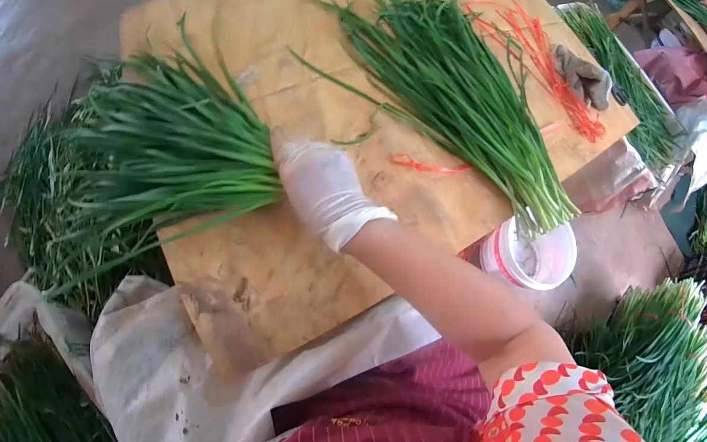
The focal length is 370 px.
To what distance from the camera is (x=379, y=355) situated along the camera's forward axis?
1.345 ft

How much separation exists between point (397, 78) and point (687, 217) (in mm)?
1642

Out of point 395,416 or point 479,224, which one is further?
point 479,224

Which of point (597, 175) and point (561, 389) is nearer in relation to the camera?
point (561, 389)

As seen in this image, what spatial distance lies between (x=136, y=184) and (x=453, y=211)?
39.8 cm

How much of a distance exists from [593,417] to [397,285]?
19.3 cm

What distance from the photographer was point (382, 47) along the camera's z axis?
1.700ft

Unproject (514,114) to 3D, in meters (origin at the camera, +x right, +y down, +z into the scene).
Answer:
(0.229, -0.152, 0.472)

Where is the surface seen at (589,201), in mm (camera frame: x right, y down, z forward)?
(673, -45, 894)

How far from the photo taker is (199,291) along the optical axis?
0.380 metres

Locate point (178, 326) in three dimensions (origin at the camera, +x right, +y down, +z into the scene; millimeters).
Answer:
(-240, 143, 438)

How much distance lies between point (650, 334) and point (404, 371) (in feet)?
2.540

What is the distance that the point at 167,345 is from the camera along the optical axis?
16.57 inches

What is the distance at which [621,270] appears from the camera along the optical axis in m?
1.008

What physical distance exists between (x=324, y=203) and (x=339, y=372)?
19.2cm

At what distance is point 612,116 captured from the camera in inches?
22.06

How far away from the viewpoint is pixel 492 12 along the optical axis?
61.8 centimetres

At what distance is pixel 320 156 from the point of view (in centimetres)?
34.5

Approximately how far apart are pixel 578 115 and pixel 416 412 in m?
0.561

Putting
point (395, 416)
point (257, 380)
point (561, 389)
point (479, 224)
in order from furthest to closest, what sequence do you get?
point (479, 224)
point (257, 380)
point (395, 416)
point (561, 389)

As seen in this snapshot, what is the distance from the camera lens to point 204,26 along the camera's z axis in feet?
1.610

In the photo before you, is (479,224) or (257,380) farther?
(479,224)

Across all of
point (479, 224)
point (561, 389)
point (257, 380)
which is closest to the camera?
point (561, 389)
